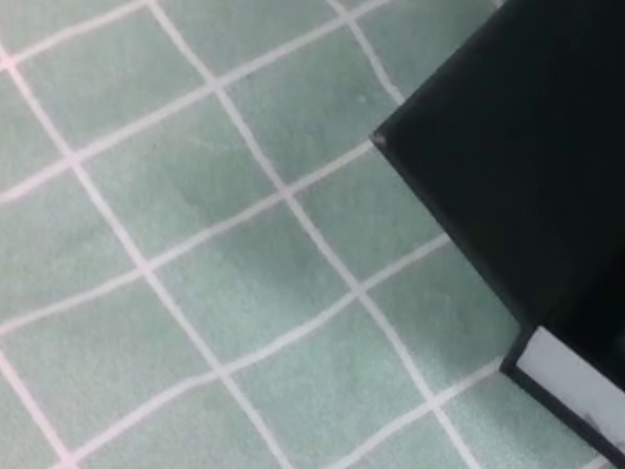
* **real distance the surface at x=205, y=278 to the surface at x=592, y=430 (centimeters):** 11.9
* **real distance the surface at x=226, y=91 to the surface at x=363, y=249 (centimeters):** 6.7
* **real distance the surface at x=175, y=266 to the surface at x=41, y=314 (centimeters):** 3.9
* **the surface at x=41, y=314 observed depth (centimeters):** 36.6
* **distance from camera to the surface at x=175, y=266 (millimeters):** 373
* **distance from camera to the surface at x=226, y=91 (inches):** 15.6
